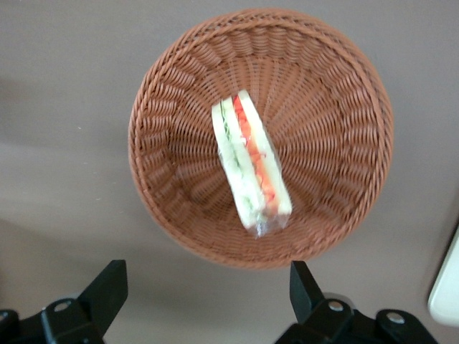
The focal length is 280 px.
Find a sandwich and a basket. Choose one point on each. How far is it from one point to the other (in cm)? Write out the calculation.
Sandwich: at (251, 168), depth: about 27.4 cm
Basket: at (179, 215), depth: about 35.5 cm
Offset in the image plane: about 10.3 cm
Depth offset = 35.5 - 27.4 = 8.1 cm
Straight-line distance = sqrt(offset in the image plane^2 + depth offset^2) = sqrt(10.3^2 + 8.1^2) = 13.1 cm
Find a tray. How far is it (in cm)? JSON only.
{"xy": [446, 287], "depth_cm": 40.9}
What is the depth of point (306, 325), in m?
0.09
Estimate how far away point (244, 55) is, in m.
0.32
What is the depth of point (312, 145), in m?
0.35
